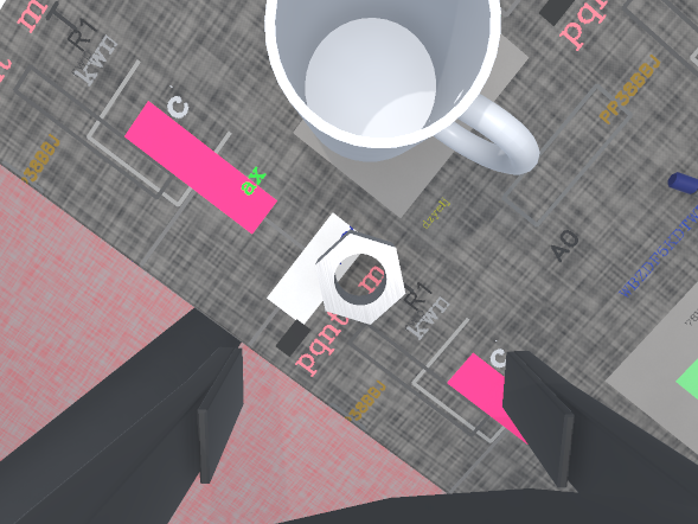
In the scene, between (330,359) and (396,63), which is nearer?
(396,63)

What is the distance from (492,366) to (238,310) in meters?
0.14

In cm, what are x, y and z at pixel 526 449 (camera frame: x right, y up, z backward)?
(9.5, -10.1, -26.6)

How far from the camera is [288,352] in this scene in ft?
0.85

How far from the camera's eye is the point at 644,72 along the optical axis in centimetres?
23.6

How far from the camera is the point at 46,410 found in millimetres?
1026

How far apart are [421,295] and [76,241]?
920mm

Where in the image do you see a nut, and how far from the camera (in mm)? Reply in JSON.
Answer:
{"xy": [359, 302], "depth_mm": 238}

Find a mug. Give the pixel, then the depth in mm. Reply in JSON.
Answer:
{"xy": [395, 69], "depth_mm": 232}

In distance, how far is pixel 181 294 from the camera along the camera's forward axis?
0.25m

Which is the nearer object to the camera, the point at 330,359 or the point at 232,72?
the point at 232,72

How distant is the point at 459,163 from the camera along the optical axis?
0.796 ft

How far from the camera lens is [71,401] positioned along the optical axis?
40.27 inches

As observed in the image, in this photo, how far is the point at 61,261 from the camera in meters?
0.98

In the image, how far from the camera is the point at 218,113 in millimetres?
239

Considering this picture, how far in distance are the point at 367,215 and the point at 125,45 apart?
0.14m

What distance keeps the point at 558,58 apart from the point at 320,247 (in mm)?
144

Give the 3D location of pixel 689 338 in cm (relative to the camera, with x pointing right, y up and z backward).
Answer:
(17.4, -3.9, -25.6)
